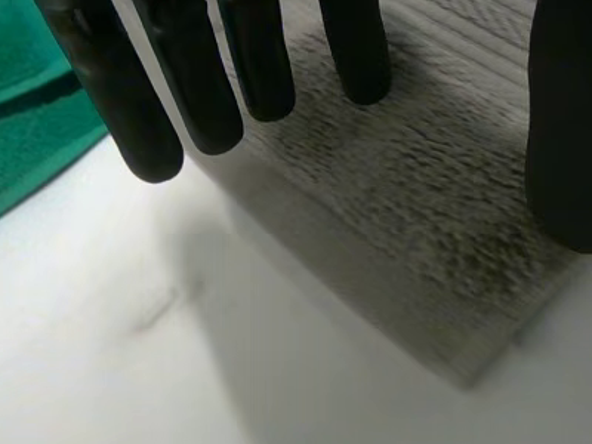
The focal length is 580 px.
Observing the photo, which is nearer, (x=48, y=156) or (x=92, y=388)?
(x=92, y=388)

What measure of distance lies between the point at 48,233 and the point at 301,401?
0.150 metres

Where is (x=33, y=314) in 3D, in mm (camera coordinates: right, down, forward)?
(-90, 32, 205)

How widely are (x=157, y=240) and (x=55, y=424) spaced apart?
0.062 metres

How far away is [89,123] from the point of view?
0.923 feet

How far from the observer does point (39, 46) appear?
318 millimetres

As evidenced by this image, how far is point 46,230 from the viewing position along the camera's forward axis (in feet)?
0.798

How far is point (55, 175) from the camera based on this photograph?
0.272 metres

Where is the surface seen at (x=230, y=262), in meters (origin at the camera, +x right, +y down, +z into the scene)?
(-0.019, 0.012, 0.172)

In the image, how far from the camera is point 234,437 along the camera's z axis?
138 mm

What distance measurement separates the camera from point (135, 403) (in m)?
0.157

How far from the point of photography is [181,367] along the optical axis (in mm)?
157

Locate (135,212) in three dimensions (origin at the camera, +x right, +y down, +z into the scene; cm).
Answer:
(-5.7, -0.4, 21.3)

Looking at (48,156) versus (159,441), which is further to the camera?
(48,156)

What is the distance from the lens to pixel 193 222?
0.190 meters

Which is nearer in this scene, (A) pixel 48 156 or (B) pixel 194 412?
(B) pixel 194 412

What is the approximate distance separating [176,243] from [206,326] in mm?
37

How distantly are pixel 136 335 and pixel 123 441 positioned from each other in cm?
3.1

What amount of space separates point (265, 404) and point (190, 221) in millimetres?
73

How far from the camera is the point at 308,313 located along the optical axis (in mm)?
150
